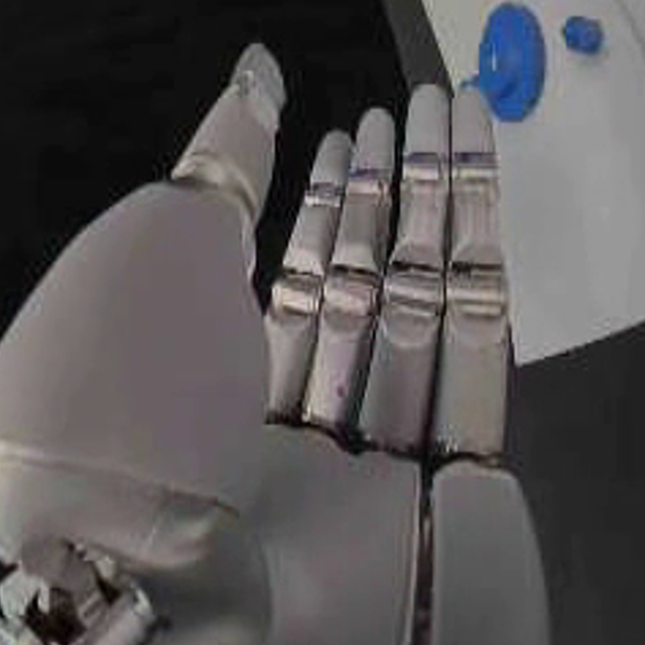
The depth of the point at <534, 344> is 25 cm.
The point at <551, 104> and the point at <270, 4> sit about 65 cm from each other.
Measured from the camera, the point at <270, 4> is 63 cm away.
